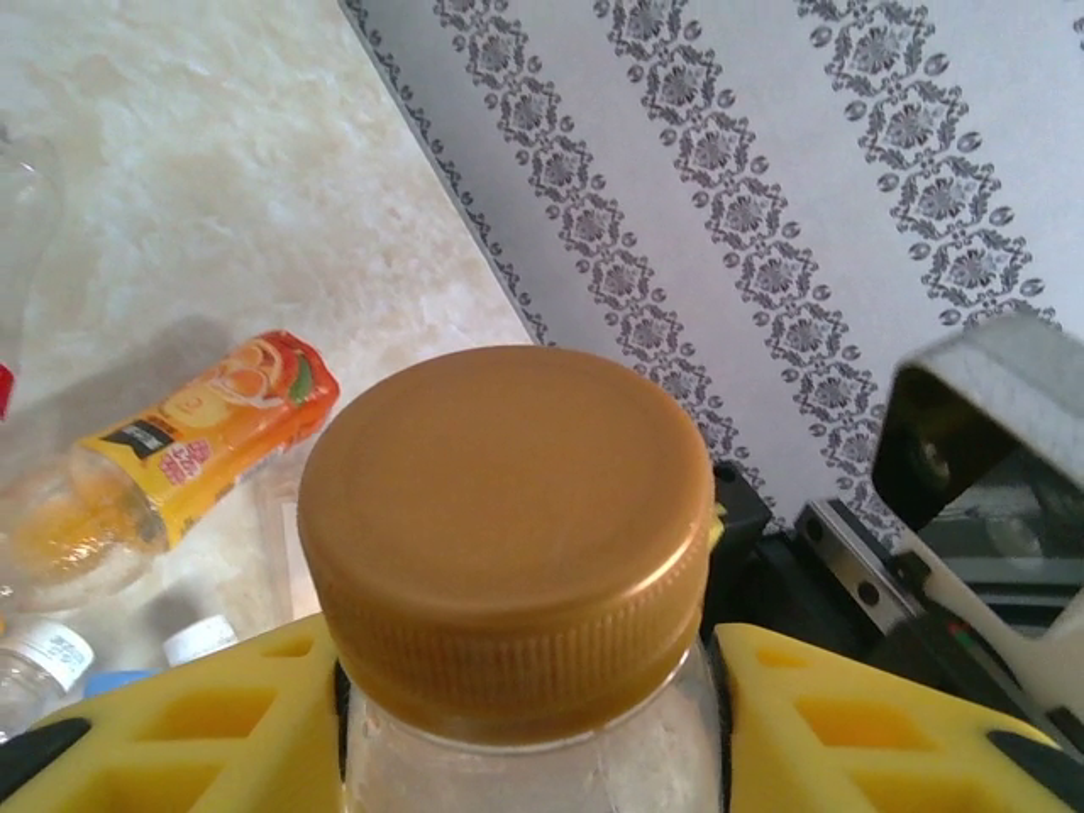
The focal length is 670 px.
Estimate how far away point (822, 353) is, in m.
0.586
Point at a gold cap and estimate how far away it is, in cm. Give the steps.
Position in the image: (508, 508)
Edge pixels: (304, 546), (707, 546)
Span in pixels = 707 - 304 = 403 px
Actual span ~ 4.0 cm
Depth = focal length * actual span / span in pixels = 670 * 4.0 / 403 = 6.7 cm
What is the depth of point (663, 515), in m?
0.065
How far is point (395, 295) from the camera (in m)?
0.517
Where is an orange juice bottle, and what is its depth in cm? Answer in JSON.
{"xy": [187, 442], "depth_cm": 30.3}
